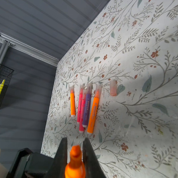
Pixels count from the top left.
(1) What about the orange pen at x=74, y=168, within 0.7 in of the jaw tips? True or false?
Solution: false
